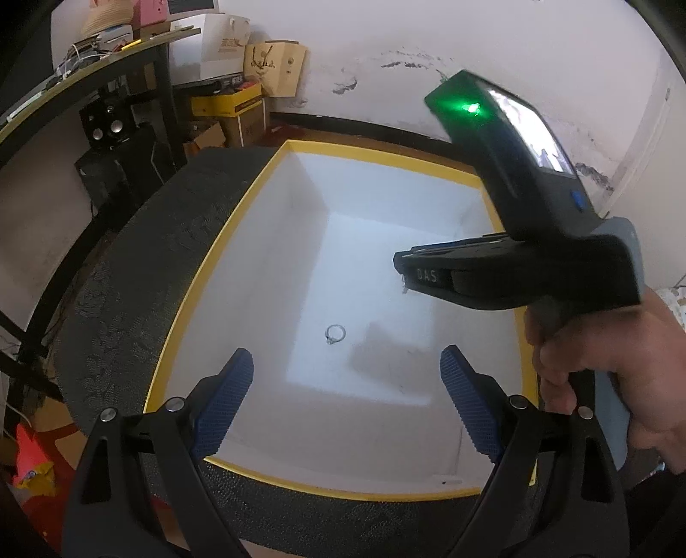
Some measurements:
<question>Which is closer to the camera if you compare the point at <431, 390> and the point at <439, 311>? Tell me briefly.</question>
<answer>the point at <431, 390></answer>
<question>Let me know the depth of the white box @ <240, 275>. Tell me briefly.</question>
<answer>It's roughly 23.0 cm from the lens.</answer>
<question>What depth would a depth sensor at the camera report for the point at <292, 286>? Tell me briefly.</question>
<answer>It's about 28.4 cm away.</answer>
